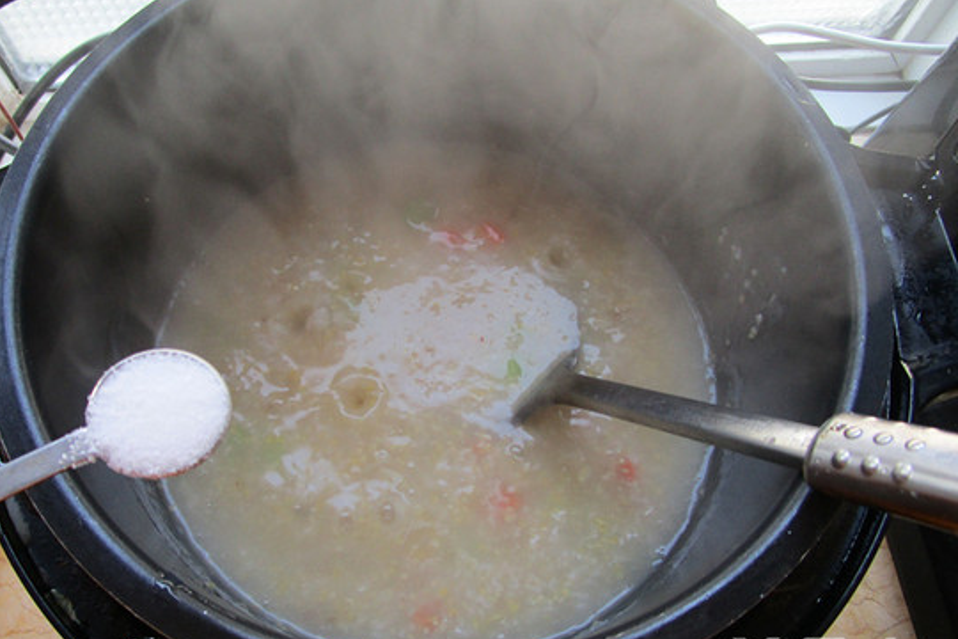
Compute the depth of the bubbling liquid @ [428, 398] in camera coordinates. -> Maybe 46.5 centimetres.
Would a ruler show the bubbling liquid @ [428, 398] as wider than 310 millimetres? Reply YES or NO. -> NO.
